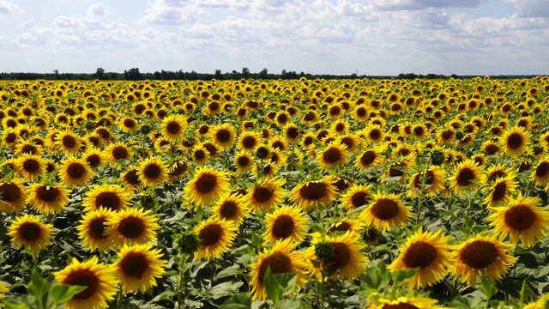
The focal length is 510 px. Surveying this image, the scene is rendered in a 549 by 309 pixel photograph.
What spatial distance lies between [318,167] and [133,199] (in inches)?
105

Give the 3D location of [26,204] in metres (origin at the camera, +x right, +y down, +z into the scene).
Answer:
(-2.99, 0.60, 6.14)

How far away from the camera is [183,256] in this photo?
372 centimetres

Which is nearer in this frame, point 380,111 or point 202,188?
point 202,188

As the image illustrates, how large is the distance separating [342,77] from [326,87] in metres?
27.0

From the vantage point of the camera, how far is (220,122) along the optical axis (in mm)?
14156

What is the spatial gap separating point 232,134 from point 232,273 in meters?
5.92

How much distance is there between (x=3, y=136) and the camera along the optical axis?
9.73m

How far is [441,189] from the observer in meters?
6.63

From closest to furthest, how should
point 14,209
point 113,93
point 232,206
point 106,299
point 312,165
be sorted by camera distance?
1. point 106,299
2. point 232,206
3. point 14,209
4. point 312,165
5. point 113,93

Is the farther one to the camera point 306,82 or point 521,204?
point 306,82

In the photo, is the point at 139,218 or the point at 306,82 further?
the point at 306,82

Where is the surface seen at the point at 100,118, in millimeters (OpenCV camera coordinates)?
(-4323, -886, 12695)

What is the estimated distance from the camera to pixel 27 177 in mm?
7316

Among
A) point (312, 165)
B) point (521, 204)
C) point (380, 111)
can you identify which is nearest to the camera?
point (521, 204)

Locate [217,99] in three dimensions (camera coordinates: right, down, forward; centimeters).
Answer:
(-177, -169, 1583)

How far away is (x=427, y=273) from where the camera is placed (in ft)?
11.3

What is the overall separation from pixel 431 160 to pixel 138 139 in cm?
687

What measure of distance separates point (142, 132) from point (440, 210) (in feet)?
17.4

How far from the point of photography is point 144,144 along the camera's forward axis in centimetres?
974

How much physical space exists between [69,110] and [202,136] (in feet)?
21.8

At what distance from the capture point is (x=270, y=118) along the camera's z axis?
481 inches

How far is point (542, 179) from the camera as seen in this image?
647 centimetres
